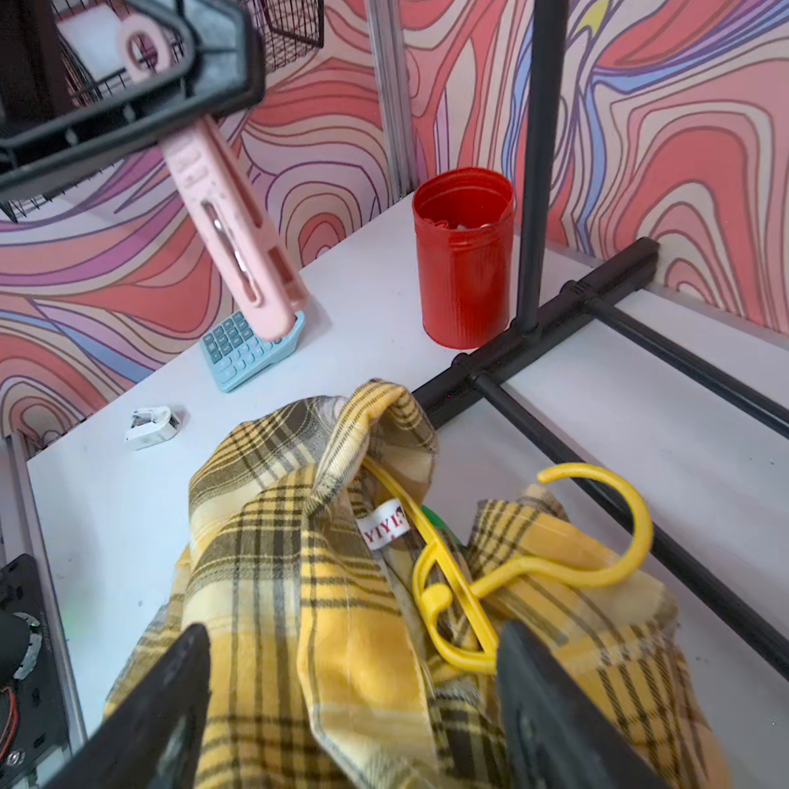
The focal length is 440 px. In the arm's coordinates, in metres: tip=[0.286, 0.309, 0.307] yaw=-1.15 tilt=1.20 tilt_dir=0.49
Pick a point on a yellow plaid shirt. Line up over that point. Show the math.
Yellow plaid shirt: at (337, 702)
Where the gripper would land: (407, 722)
Error right in the image ≈ -0.024 m
Error up in the image ≈ 0.004 m
Image right, in the arm's axes = (cos(yaw), sin(yaw)) = (cos(-1.15), sin(-1.15)) = (0.408, -0.913)
Image up, in the arm's axes = (-sin(yaw), cos(yaw)) = (0.913, 0.408)
Move = error right * image right + error up * image up = -0.024 * (0.408, -0.913) + 0.004 * (0.913, 0.408) = (-0.006, 0.024) m
New position = tip + move = (0.286, 0.309) + (-0.006, 0.024) = (0.280, 0.333) m
Distance to move = sqrt((-0.006)^2 + 0.024^2) = 0.025 m
Lined up already (within 0.02 m)? 0.025 >= 0.02, so no
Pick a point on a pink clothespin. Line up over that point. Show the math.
Pink clothespin: at (241, 237)
Where the gripper would land: (407, 722)
Error right in the image ≈ -0.025 m
Error up in the image ≈ 0.084 m
Image right, in the arm's axes = (cos(yaw), sin(yaw)) = (cos(-1.15), sin(-1.15)) = (0.408, -0.913)
Image up, in the arm's axes = (-sin(yaw), cos(yaw)) = (0.913, 0.408)
Move = error right * image right + error up * image up = -0.025 * (0.408, -0.913) + 0.084 * (0.913, 0.408) = (0.066, 0.057) m
New position = tip + move = (0.286, 0.309) + (0.066, 0.057) = (0.352, 0.366) m
Distance to move = sqrt(0.066^2 + 0.057^2) = 0.087 m
Lined up already (within 0.02 m)? 0.087 >= 0.02, so no
